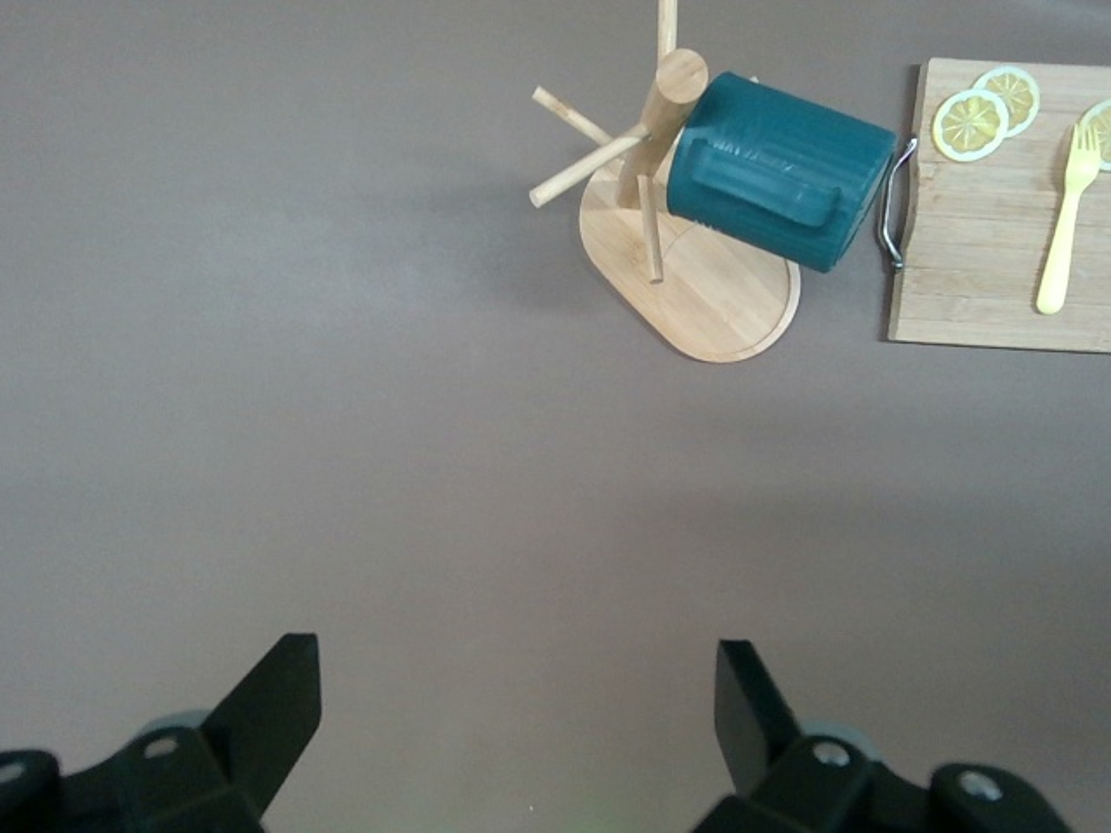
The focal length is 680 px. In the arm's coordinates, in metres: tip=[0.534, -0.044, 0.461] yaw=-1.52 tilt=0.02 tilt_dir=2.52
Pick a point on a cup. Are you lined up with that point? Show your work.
Cup: pixel (783, 163)
Going straight down, the gripper lands at: (556, 440)
Offset right in the picture ≈ 0.120 m
Offset up in the picture ≈ 0.169 m
Picture right, in the arm's axes = (cos(yaw), sin(yaw)) = (cos(-1.52), sin(-1.52)) = (0.051, -0.999)
Picture up, in the arm's axes = (-sin(yaw), cos(yaw)) = (0.999, 0.051)
Move = offset right × picture right + offset up × picture up = 0.120 × (0.051, -0.999) + 0.169 × (0.999, 0.051) = (0.175, -0.111) m
Goal = tip + move = (0.534, -0.044) + (0.175, -0.111) = (0.709, -0.155) m
Distance to move = √(0.175² + (-0.111)²) = 0.207 m
Lined up (within 0.02 m)? 0.207 ≥ 0.02, so no
